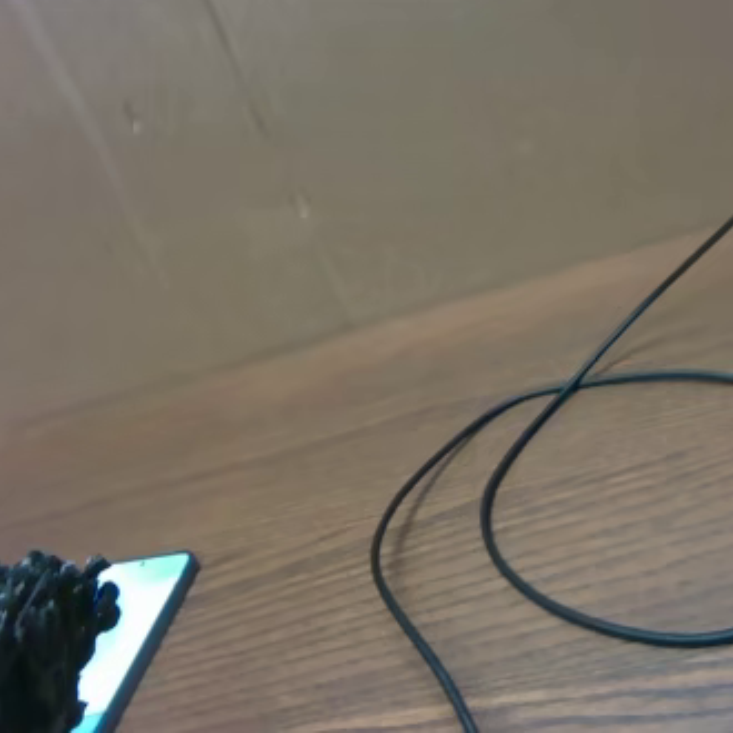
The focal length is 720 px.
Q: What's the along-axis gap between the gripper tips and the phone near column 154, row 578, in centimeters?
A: 25.3 cm.
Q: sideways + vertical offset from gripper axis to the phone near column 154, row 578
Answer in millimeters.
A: Shift 175 mm to the left and 240 mm down.
